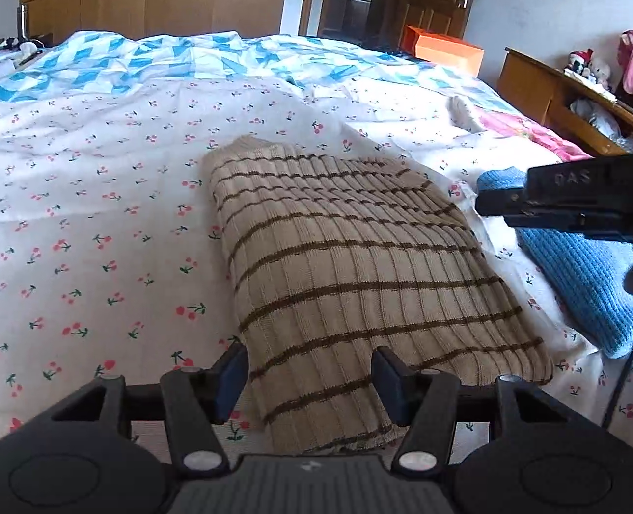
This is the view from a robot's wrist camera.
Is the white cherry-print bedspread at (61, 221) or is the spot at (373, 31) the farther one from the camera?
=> spot at (373, 31)
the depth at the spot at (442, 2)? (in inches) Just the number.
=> 82.6
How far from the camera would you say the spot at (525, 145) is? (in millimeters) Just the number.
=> 488
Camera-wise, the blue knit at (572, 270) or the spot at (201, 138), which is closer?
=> blue knit at (572, 270)
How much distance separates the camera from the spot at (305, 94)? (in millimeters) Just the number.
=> 600
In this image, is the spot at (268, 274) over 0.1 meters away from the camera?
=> Yes.
